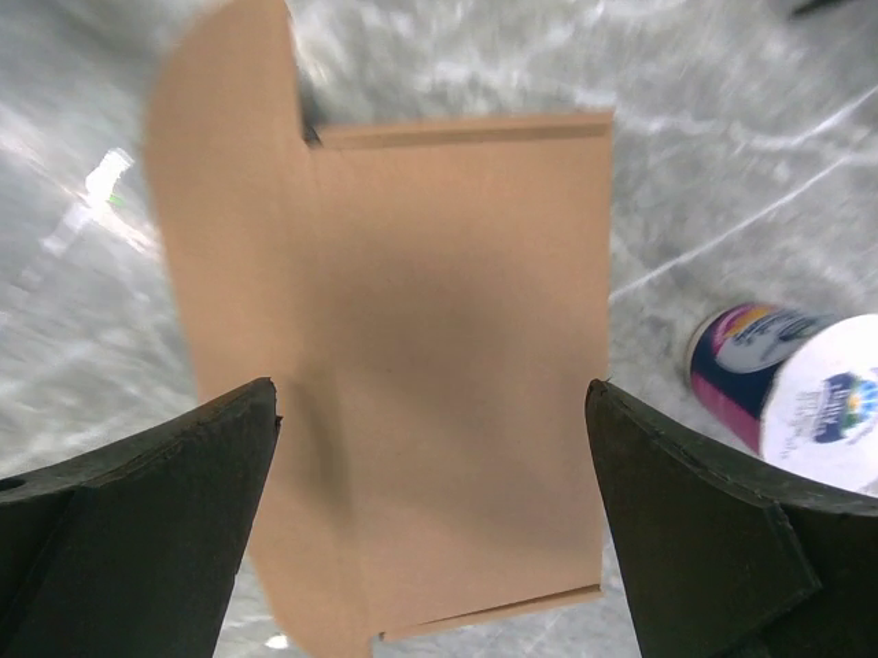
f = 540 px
pointing line of jaws within 0.01 m of the paper box at (409, 274)
Answer:
nope
how far forward along the gripper's axis is the paper box at (409, 274) relative to the finger tips
Report lengths in meters. Roughly is fine. Tell me briefly.
Answer:
0.02 m from the fingertips.
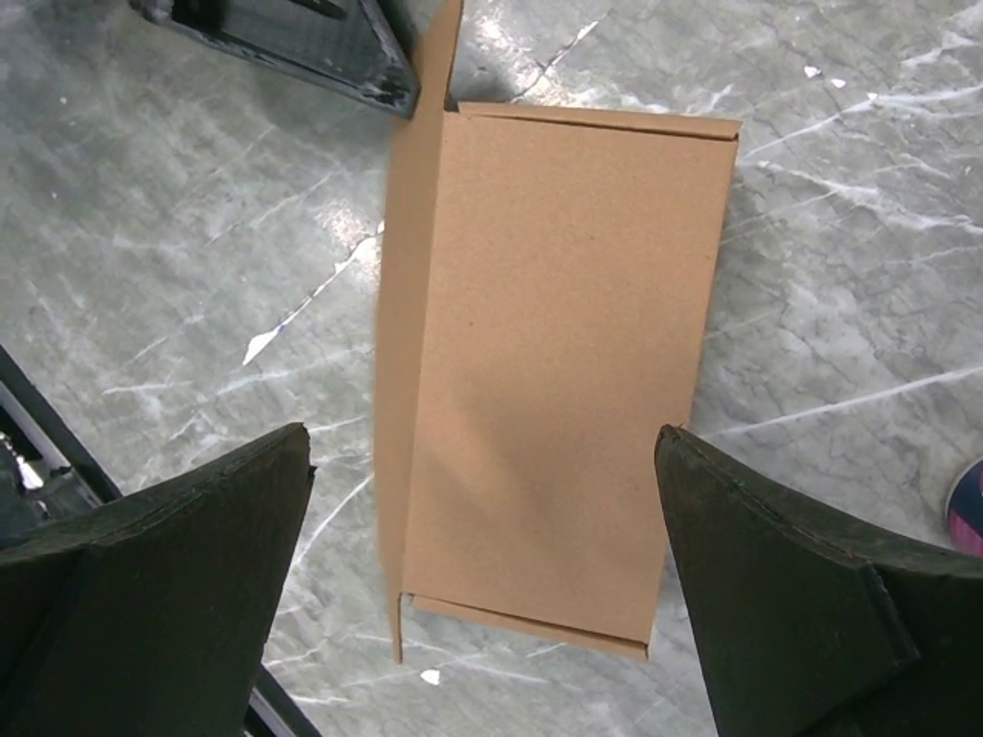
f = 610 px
how far forward along the gripper's axis is the paper box at (555, 231) relative to the finger tips
Report lengths in meters. Roughly is fine. Tell me briefly.
Answer:
0.07 m from the fingertips.
